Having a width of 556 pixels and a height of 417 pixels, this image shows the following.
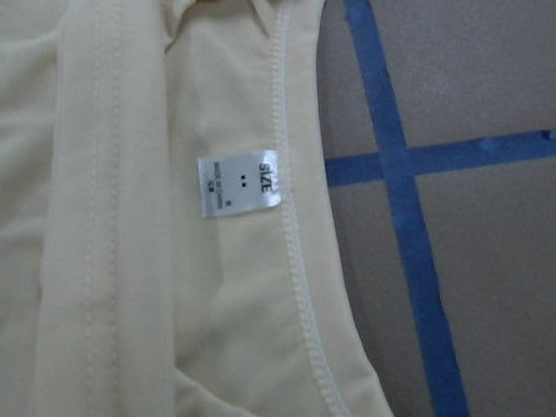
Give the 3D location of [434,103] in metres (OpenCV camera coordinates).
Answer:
(0.053, -0.036, 0.193)

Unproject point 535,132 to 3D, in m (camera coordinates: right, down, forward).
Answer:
(0.086, -0.025, 0.188)

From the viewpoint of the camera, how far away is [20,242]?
0.596 ft

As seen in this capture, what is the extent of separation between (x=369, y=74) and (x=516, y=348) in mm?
101

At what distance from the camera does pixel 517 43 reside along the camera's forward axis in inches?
7.87

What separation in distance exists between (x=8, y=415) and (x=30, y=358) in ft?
0.050

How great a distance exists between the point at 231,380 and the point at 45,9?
146 mm

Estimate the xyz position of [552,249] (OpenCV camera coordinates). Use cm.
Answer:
(8.4, 1.2, 17.3)

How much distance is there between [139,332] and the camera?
0.527 feet

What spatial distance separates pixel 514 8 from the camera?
205 mm

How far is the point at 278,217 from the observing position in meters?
0.178

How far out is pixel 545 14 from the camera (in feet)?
0.669

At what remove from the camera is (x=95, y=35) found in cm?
19.4

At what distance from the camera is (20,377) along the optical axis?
0.552 ft

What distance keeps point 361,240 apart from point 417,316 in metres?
0.028

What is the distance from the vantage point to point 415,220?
0.179 meters

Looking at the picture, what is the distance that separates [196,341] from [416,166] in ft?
0.286

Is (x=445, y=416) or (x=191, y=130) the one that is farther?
(x=191, y=130)

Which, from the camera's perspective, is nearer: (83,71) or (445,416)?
(445,416)
